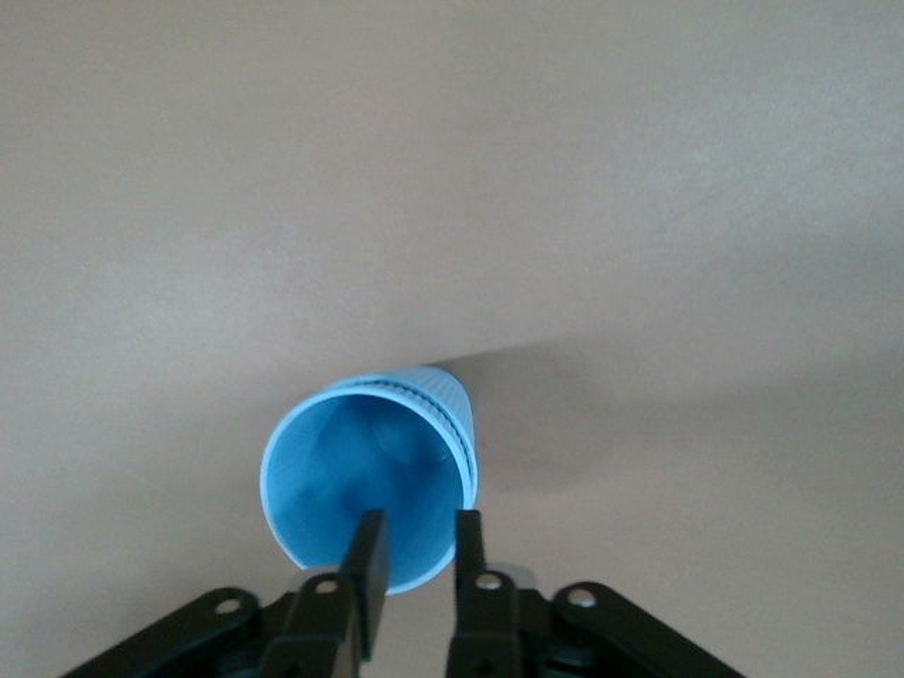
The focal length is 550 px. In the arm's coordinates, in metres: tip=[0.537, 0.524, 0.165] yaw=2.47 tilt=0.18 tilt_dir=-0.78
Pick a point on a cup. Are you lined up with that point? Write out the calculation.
Cup: pixel (382, 441)
Spot straight below the gripper: (483, 417)
Gap right in the picture ≈ -0.055 m
Gap up in the picture ≈ -0.010 m
Picture right, in the arm's axes = (cos(yaw), sin(yaw)) = (cos(2.47), sin(2.47)) = (-0.783, 0.622)
Picture up, in the arm's axes = (-sin(yaw), cos(yaw)) = (-0.622, -0.783)
Move = gap right × picture right + gap up × picture up = -0.055 × (-0.783, 0.622) + (-0.010) × (-0.622, -0.783) = (0.049, -0.026) m
Goal = tip + move = (0.537, 0.524) + (0.049, -0.026) = (0.586, 0.498) m
Distance to move = √(0.049² + (-0.026)²) = 0.055 m
Lined up (within 0.02 m)? 0.055 ≥ 0.02, so no
